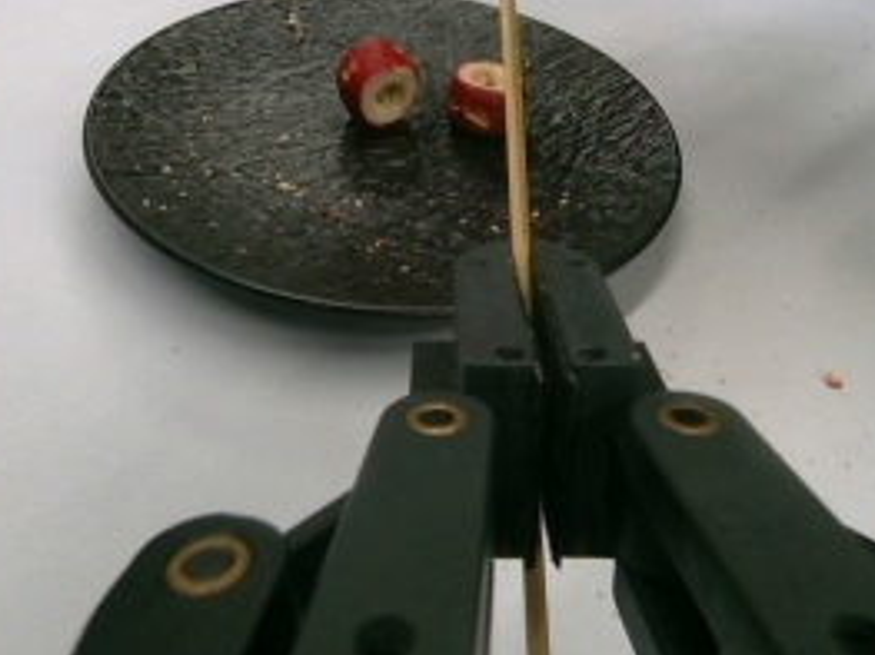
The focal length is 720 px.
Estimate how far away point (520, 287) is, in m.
0.097
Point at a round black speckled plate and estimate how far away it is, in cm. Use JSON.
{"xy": [324, 211], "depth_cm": 23.2}
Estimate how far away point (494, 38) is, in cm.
32.3
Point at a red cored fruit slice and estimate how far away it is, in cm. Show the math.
Position in the image: (380, 71)
Endpoints: (346, 52), (405, 111)
Span in pixels = sqrt((405 - 346)**2 + (111 - 52)**2) = 83 px
Real span ~ 3.0 cm
Distance = focal length * real span / span in pixels = 720 * 3.0 / 83 = 26.0 cm
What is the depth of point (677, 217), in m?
0.269
